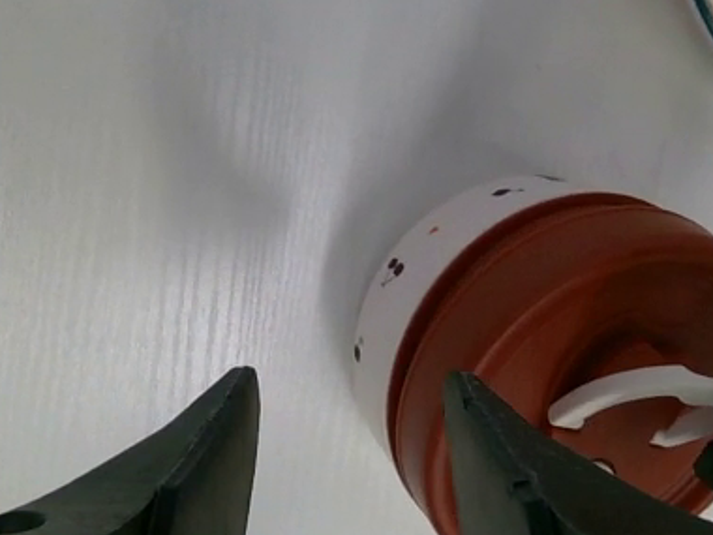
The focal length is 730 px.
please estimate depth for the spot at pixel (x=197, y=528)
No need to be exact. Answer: 0.09 m
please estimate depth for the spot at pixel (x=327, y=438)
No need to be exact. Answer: 0.25 m
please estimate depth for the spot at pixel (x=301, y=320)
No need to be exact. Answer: 0.23 m
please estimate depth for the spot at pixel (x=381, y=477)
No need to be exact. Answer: 0.26 m
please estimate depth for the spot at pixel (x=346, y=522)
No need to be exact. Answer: 0.26 m
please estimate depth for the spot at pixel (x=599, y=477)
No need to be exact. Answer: 0.09 m
